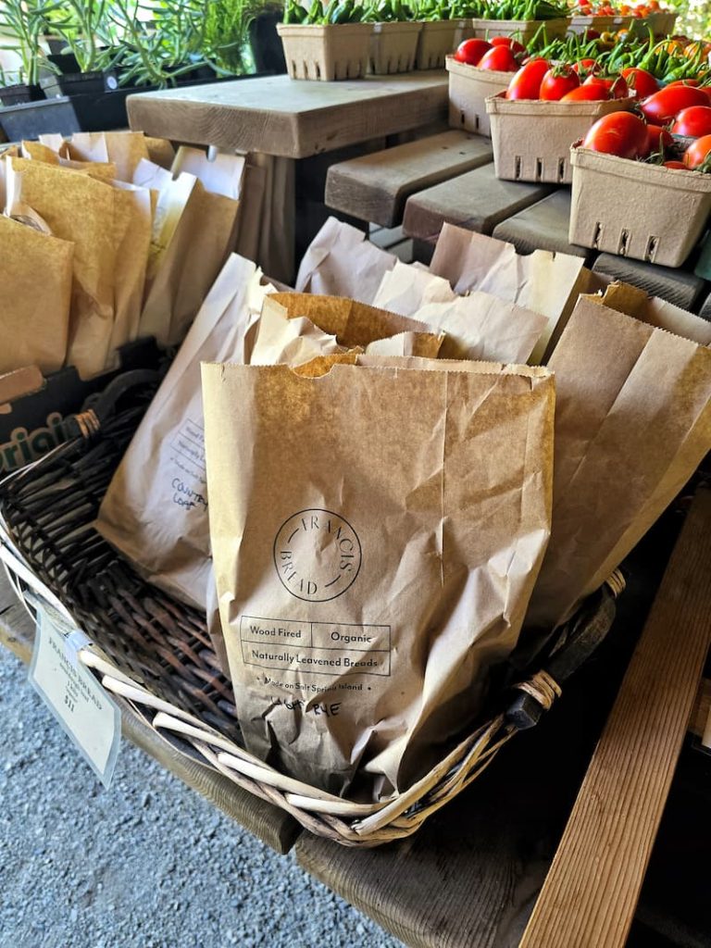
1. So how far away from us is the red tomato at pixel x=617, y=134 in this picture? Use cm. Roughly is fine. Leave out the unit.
90
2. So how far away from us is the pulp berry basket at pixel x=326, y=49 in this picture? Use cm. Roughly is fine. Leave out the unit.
129
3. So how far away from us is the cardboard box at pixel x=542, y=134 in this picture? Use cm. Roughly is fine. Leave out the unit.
103
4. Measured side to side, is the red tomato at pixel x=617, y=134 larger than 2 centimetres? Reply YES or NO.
YES
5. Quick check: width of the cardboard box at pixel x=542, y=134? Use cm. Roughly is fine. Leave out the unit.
16
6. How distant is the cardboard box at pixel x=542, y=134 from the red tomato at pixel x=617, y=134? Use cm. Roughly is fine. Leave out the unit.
15
